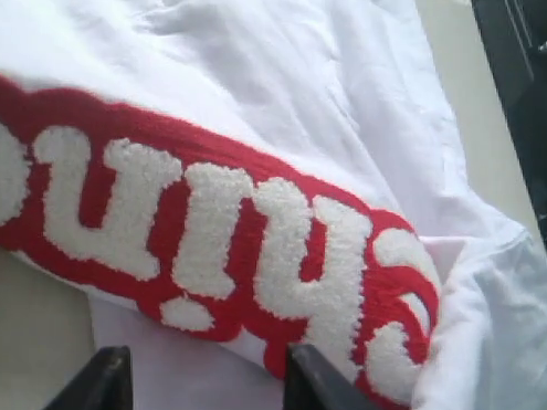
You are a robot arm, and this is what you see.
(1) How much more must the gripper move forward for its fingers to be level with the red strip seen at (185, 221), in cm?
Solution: 7.4 centimeters
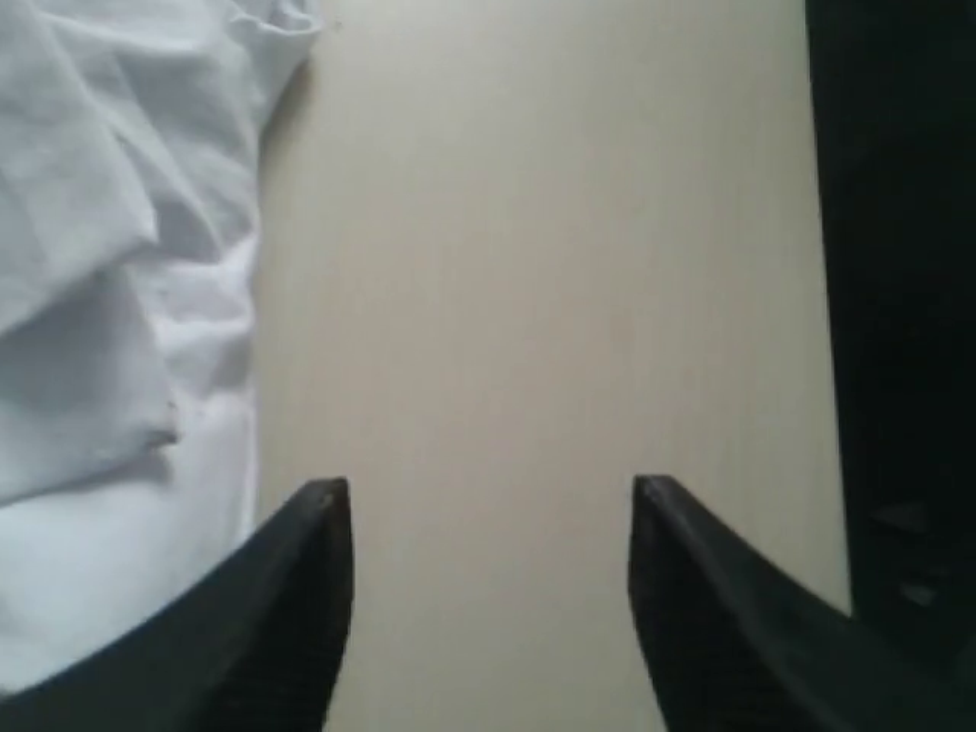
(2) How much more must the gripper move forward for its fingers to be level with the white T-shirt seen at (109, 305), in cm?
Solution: 5.6 centimeters
